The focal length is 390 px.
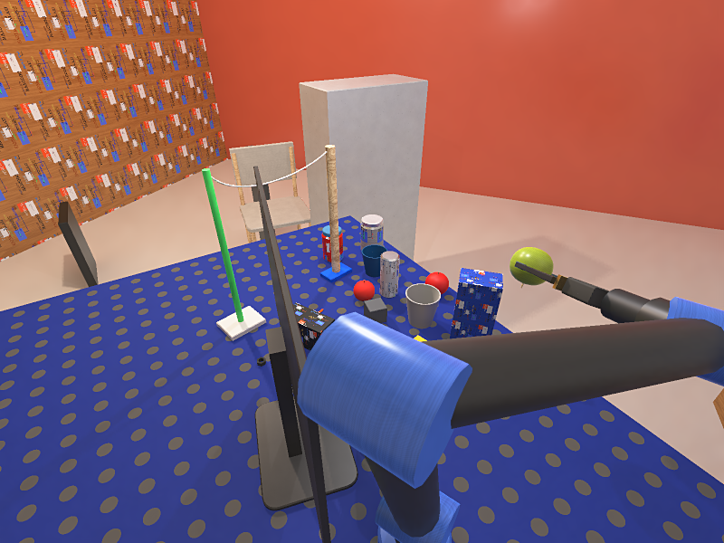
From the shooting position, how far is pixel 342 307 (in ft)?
3.602

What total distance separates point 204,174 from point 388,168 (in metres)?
1.393

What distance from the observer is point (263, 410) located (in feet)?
2.632

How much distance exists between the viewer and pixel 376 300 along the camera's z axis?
3.431 feet

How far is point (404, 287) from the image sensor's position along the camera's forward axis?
117.6 centimetres

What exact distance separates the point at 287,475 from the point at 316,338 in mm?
306

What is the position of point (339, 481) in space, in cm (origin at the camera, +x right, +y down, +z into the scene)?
(-3.9, 37.0, 67.9)

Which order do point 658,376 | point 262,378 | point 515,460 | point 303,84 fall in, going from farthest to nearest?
point 303,84 > point 262,378 > point 515,460 > point 658,376

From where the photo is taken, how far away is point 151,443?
2.466 feet

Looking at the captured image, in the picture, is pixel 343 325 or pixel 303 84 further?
pixel 303 84

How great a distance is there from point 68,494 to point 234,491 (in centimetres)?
28.9

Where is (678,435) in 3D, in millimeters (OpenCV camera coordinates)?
(1416, 735, 1730)

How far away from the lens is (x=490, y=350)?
0.962 ft

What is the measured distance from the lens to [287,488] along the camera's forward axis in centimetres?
67.1

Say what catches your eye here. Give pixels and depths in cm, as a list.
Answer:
- box (476, 303): 89.7 cm
- cup (422, 311): 97.7 cm
- monitor (272, 450): 72.9 cm
- jar (372, 231): 127.6 cm

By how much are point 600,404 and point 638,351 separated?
1.877 ft

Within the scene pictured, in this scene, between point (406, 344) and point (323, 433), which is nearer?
point (406, 344)

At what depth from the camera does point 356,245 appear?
138.7 cm
